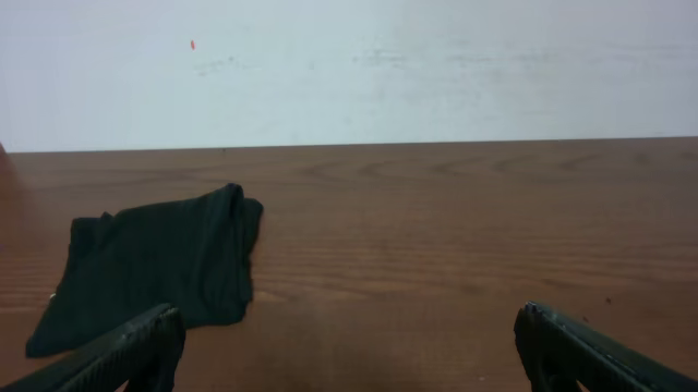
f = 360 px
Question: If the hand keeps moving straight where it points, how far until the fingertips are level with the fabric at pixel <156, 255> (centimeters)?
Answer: ~20.1 cm

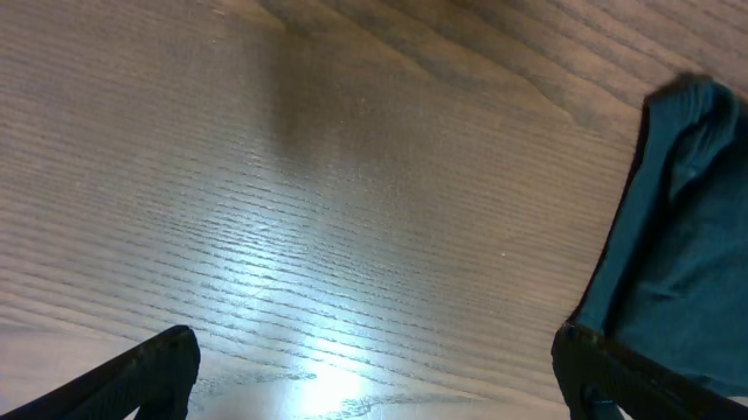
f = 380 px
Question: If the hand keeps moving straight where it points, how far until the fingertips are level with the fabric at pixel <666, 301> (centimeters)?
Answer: ~12.3 cm

